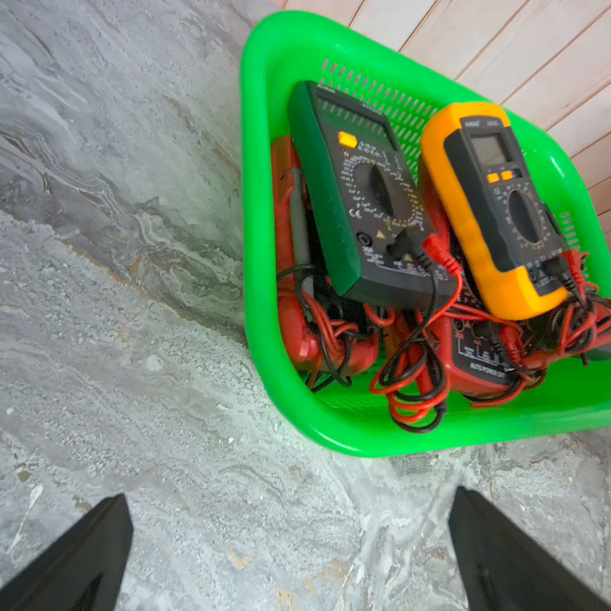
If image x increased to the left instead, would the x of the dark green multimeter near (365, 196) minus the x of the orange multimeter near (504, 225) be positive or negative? positive
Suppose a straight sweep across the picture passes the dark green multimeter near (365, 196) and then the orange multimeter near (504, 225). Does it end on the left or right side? right
